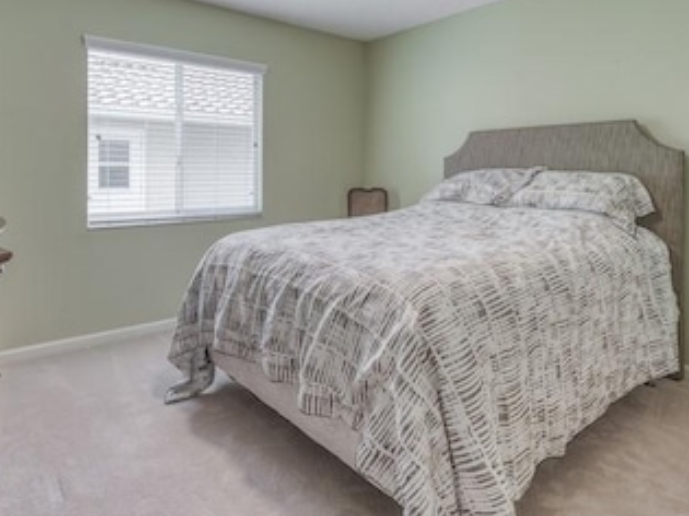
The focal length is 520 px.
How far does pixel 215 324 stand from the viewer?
2427 millimetres

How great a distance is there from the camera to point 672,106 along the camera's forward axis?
2815 millimetres

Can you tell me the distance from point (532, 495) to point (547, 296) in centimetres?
70

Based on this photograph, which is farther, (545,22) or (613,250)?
(545,22)

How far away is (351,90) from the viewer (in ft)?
14.9

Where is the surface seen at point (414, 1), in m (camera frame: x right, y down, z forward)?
(0.51, -1.88, 3.51)

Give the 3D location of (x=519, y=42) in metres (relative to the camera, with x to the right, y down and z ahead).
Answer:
(1.23, -1.52, 3.43)

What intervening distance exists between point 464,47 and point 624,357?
2504mm

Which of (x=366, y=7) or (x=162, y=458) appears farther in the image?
(x=366, y=7)

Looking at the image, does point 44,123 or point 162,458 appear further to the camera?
point 44,123

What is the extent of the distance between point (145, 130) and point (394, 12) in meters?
2.06

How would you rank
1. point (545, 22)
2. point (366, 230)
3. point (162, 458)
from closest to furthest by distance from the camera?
point (162, 458) < point (366, 230) < point (545, 22)

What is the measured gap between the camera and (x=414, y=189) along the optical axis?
171 inches

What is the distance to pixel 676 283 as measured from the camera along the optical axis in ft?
9.47

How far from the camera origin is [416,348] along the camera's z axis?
1.56 meters

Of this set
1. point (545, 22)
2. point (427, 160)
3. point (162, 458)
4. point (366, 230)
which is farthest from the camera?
point (427, 160)

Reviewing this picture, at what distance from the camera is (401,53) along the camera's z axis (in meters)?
4.29

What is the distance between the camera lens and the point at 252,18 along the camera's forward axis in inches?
148

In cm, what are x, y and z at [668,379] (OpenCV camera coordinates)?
(175, 62, 297)

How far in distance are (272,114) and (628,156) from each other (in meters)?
2.54

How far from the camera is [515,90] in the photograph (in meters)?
3.51

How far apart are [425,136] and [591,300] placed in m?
2.36

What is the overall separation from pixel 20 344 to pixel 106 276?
0.60 m
